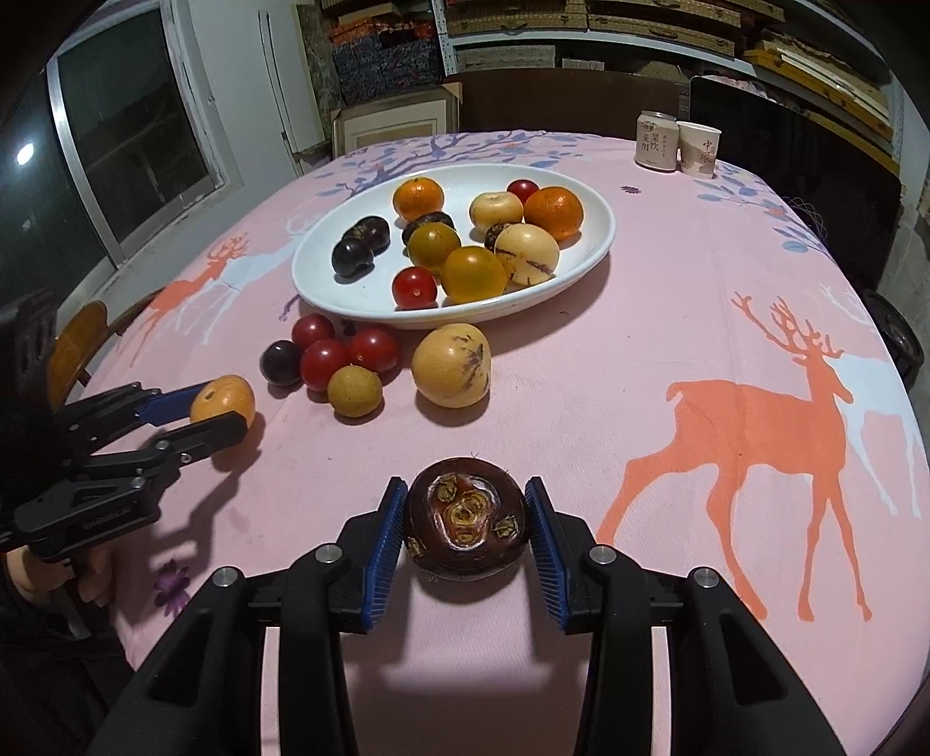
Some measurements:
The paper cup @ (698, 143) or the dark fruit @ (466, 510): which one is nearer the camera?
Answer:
That would be the dark fruit.
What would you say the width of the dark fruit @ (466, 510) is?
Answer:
It's about 38 mm across.
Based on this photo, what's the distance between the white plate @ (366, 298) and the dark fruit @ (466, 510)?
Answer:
approx 187 mm
